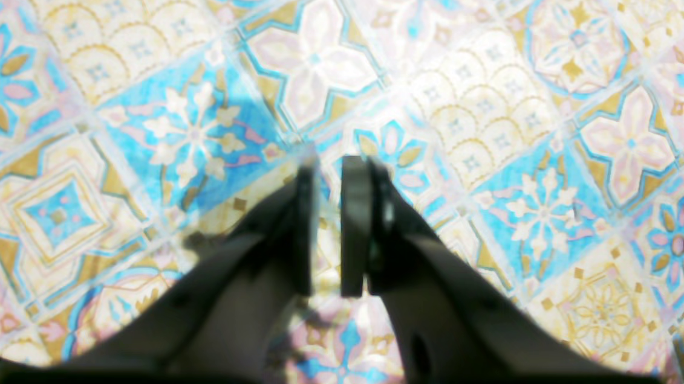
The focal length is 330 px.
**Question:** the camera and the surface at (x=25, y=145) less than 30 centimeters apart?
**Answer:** yes

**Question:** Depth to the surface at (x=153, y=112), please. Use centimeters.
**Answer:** 20.3 centimeters

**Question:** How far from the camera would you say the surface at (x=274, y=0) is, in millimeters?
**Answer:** 215 millimeters

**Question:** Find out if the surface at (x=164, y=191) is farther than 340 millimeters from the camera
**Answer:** no

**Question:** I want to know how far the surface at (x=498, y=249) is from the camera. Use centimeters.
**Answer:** 22.9 centimeters

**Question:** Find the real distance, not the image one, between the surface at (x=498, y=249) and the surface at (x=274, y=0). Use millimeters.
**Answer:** 226 millimeters

